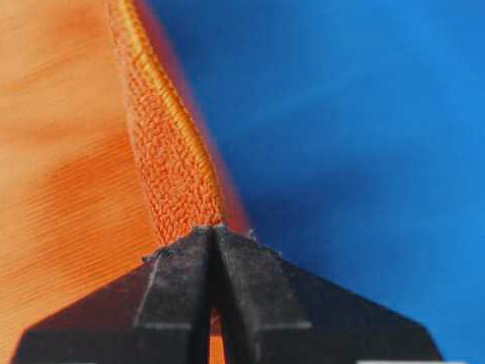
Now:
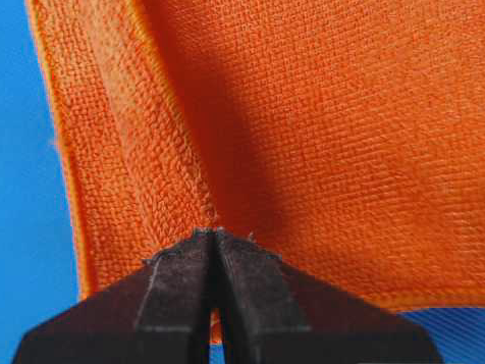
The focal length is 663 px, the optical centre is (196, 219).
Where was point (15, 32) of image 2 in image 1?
out of view
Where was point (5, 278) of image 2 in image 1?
out of view
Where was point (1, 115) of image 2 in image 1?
out of view
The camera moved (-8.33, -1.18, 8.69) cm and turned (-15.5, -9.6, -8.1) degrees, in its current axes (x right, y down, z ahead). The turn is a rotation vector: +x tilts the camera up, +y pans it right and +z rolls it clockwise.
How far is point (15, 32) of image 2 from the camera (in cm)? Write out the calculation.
Match in image 1: out of view, so can't triangulate
Estimated depth ≈ 22.7 cm
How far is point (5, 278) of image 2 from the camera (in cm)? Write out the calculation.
Match in image 1: out of view, so can't triangulate
Estimated depth ≈ 22.0 cm
